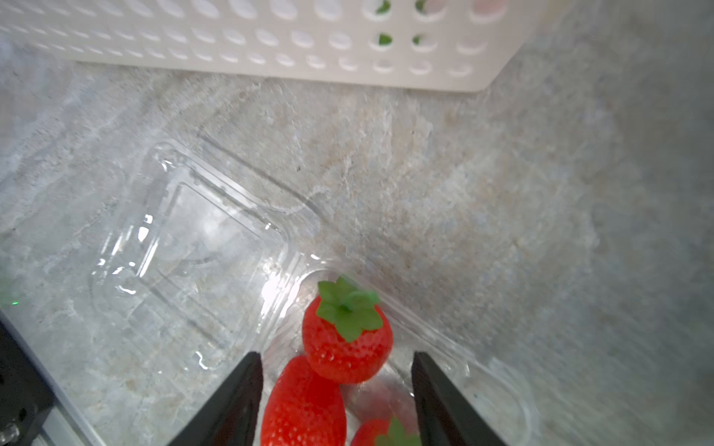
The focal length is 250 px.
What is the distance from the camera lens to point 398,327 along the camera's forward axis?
0.419ft

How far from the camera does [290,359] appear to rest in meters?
0.141

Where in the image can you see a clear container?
(494, 386)

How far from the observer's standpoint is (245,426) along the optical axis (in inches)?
3.17

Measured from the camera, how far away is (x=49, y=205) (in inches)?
7.11

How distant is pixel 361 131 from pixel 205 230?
0.351 ft

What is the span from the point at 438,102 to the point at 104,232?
222 mm

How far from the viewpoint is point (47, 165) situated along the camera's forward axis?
0.180 metres

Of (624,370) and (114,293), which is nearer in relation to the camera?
(624,370)

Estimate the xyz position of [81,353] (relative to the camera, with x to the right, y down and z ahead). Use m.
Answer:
(-0.184, 0.087, 0.177)

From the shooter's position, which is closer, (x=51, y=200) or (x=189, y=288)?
(x=189, y=288)

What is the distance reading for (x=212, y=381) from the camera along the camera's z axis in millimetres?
153

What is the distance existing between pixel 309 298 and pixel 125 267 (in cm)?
12.9

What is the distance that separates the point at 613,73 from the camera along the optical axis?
0.347 ft

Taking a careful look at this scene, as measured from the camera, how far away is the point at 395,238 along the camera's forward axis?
0.127 meters

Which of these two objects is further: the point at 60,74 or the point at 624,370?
the point at 60,74

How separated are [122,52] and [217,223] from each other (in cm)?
10.2

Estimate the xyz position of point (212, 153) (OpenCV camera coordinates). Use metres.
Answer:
(-0.077, -0.039, 0.150)
